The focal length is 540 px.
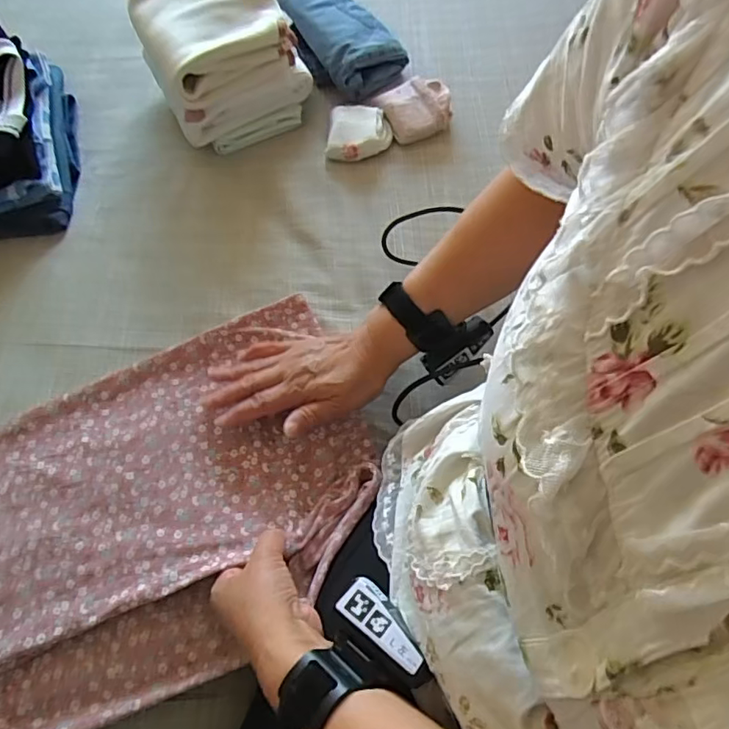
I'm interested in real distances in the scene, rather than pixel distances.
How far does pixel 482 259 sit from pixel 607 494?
0.288m

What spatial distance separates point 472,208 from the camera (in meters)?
0.432

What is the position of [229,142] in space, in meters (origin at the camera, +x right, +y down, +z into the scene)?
(-0.173, -0.283, 0.692)

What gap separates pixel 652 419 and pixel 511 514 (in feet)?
0.207

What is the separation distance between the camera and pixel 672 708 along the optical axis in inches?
6.35

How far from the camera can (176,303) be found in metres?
0.578

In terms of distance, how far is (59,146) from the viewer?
67.6 centimetres

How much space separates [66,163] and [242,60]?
26.0 cm

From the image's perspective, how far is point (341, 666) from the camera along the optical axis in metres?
0.324

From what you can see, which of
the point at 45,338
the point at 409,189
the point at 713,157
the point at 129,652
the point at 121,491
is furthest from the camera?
the point at 409,189

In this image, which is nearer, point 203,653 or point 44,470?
point 203,653

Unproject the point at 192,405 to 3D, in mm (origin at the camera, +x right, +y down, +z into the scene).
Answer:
(-166, 40, 516)

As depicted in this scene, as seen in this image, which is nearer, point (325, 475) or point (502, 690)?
point (502, 690)

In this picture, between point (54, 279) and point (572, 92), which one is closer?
point (572, 92)

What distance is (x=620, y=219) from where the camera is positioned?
0.184 m

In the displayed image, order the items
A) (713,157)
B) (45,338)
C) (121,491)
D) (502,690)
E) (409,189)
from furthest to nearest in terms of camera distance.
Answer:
(409,189), (45,338), (121,491), (502,690), (713,157)

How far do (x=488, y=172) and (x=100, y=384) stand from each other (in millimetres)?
496

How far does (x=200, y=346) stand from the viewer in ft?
1.776

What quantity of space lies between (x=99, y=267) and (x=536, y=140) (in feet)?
1.616

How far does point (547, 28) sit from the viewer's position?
31.58 inches

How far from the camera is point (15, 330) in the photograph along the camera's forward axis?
22.11 inches

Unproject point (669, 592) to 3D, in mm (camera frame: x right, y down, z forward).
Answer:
(88, 66, 159)

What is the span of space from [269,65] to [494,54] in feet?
1.096
